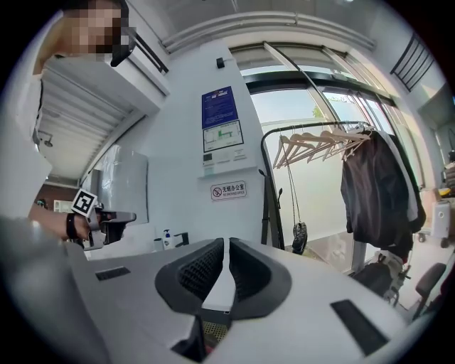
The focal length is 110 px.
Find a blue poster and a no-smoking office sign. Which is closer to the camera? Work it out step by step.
Blue poster: at (218, 104), depth ~ 82.4 cm
No-smoking office sign: at (231, 190), depth ~ 72.7 cm
Compare the depths: 72.7 < 82.4
Answer: no-smoking office sign
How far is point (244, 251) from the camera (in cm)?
8.0
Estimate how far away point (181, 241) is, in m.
0.673
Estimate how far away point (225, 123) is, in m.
0.770
